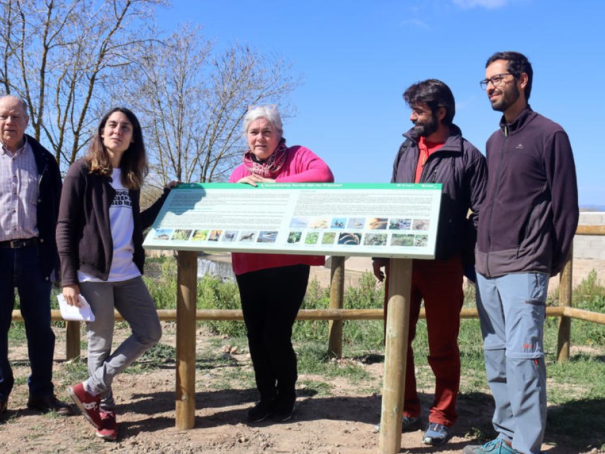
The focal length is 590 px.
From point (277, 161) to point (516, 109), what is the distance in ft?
4.63

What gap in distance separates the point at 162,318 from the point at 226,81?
19.7 m

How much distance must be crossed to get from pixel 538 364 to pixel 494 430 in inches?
38.6

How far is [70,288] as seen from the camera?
10.7 ft

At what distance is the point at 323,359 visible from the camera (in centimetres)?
542

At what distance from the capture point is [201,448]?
135 inches

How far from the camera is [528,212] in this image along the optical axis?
3.00 meters

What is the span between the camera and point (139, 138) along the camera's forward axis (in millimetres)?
3582

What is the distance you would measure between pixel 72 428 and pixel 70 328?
5.07ft

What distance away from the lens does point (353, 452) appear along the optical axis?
344cm

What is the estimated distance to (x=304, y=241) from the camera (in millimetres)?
3226

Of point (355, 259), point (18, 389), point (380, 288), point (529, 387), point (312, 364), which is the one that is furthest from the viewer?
point (355, 259)

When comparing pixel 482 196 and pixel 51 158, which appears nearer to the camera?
pixel 482 196

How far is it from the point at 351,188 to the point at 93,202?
4.90ft

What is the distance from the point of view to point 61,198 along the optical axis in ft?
10.9

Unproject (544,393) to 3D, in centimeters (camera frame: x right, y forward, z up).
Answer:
(124, 309, -85)

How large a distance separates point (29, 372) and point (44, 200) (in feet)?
5.93

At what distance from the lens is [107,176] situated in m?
3.40

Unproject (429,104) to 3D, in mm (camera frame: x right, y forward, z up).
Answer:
(729, 3429, 702)

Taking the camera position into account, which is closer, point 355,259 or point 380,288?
point 380,288

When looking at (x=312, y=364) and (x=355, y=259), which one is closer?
(x=312, y=364)

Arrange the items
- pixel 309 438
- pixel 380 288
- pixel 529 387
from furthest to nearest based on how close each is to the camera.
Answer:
pixel 380 288 → pixel 309 438 → pixel 529 387

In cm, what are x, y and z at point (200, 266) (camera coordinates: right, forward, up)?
(-404, 2322, -155)
